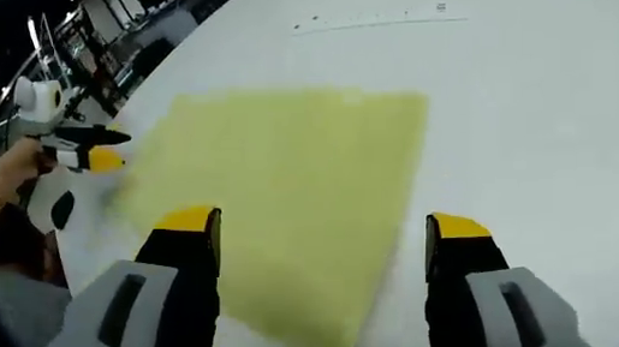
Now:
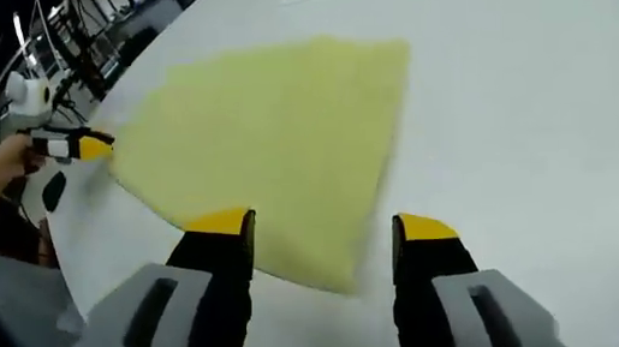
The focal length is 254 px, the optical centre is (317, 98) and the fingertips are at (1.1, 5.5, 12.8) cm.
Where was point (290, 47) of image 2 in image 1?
[299, 92]
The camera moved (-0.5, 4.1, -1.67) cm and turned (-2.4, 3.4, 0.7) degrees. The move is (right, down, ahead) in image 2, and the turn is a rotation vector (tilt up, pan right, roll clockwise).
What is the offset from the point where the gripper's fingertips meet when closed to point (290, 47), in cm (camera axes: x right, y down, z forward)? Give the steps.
Same point in image 1: (299, 92)
Lens distortion: small
Without the rotation = (299, 92) rotated by (2.4, -3.4, -0.7) degrees = (284, 82)
Parallax in y = 82 − 47 = 35 px
Pixels from centre = 82 − 98 = -16 px
Depth = (focal length × move down − pixels from centre × move ahead) ÷ parallax = (254 × 4.1 − (-16) × (-1.67)) ÷ 35 = (1041.4 − 26.72) ÷ 35 = 1014.68 ÷ 35 = 29.0 cm
Right of the camera ≈ -3.2 cm
Down from the camera ≈ -5.9 cm
Offset = (right, down, depth) − fingertips = (-3.2, -5.9, 29.0) − (1.1, 5.5, 12.8) = (-4.3, -11.4, 16.2) cm
Would the fingertips close on that exact spot? no
